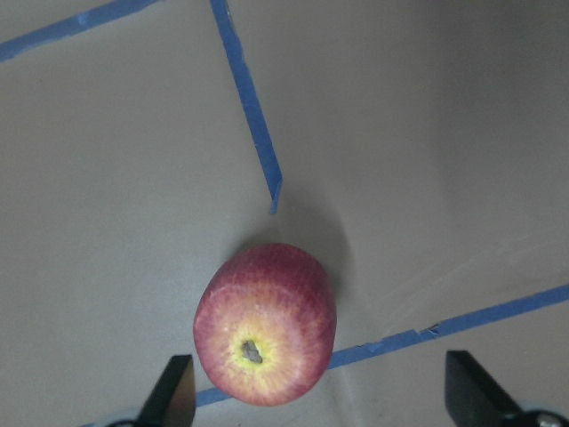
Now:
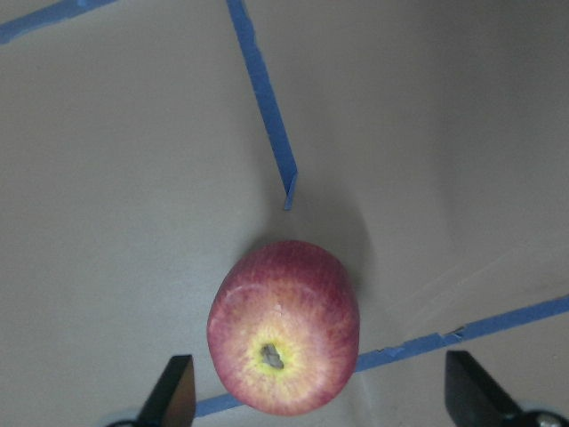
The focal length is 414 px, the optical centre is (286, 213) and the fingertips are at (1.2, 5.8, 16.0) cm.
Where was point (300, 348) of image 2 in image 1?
[277, 344]
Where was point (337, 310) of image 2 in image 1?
[311, 310]
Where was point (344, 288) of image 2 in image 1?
[320, 289]
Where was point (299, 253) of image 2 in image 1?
[279, 257]
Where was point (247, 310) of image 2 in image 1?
[229, 309]
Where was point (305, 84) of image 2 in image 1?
[289, 96]
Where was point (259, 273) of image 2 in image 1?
[240, 275]
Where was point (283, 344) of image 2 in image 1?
[262, 341]
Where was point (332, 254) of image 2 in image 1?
[313, 256]
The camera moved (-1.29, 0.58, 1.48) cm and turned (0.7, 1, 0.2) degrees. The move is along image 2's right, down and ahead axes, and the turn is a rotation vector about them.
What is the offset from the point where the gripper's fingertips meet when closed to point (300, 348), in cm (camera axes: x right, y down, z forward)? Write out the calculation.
Match in image 1: (277, 344)
Lens distortion: small
With the camera's turn undone = (277, 344) rotated by (-0.7, -1, -0.2) degrees = (270, 350)
Parallax in x = 270 - 300 = -30 px
Pixels from centre = 270 - 286 = -16 px
Depth = (focal length × move right - pixels from centre × move ahead) / parallax = (414 × (-1.29) - (-16) × 1.48) / (-30) = (-534.06 - (-23.68)) / (-30) = -510.38 / (-30) = 17.0 cm
Right of the camera = (x - centre x) × depth / focal length = (300 - 286) × 17.0 / 414 = 0.6 cm
Down from the camera = (y - centre y) × depth / focal length = (348 - 213) × 17.0 / 414 = 5.5 cm
From the fingertips = (right, down, depth) - fingertips = (0.6, 5.5, 17.0) - (1.2, 5.8, 16.0) = (-0.6, -0.3, 1.0) cm
Would closing now pinch that exact spot? maybe
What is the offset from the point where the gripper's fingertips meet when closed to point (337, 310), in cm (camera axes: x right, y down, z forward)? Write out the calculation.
Match in image 1: (311, 310)
Lens distortion: small
With the camera's turn undone = (311, 310) rotated by (-0.7, -1, -0.2) degrees = (304, 315)
Parallax in x = 304 - 337 = -33 px
Pixels from centre = 304 - 286 = 18 px
Depth = (focal length × move right - pixels from centre × move ahead) / parallax = (414 × (-1.29) - 18 × 1.48) / (-33) = (-534.06 - 26.64) / (-33) = -560.7 / (-33) = 17.0 cm
Right of the camera = (x - centre x) × depth / focal length = (337 - 286) × 17.0 / 414 = 2.1 cm
Down from the camera = (y - centre y) × depth / focal length = (310 - 213) × 17.0 / 414 = 4.0 cm
From the fingertips = (right, down, depth) - fingertips = (2.1, 4.0, 17.0) - (1.2, 5.8, 16.0) = (0.9, -1.8, 1.0) cm
Would closing now pinch that exact spot? maybe
